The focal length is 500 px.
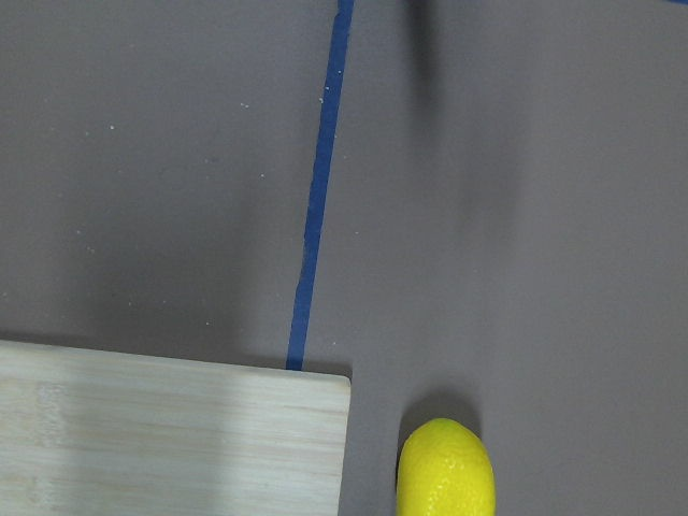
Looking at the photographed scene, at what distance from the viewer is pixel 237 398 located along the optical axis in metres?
0.292

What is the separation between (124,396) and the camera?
0.946 feet

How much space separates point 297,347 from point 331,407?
41 millimetres

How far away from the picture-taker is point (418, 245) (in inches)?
11.96

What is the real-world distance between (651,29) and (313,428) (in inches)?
12.49

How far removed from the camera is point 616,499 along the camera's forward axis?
1.046 feet

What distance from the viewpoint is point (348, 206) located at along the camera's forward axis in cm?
30.1

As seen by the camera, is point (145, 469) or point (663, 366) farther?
point (663, 366)

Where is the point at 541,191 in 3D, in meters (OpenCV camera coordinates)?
(0.120, -0.040, 0.305)

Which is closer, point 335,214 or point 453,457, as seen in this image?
point 453,457

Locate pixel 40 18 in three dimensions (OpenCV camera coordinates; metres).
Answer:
(-0.177, -0.138, 0.287)

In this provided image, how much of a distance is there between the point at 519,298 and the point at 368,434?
127 millimetres

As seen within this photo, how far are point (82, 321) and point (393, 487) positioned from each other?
0.711 ft

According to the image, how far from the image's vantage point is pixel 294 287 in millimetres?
303

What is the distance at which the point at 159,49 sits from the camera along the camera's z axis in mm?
291

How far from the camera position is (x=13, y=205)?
293 millimetres

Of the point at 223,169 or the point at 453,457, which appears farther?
the point at 223,169

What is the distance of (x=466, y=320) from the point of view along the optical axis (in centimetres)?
30.8

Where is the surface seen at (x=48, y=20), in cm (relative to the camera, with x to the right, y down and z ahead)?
(-17.3, -13.7, 28.8)

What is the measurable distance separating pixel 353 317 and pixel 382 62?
0.154 metres

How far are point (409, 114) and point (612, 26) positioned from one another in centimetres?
13.5
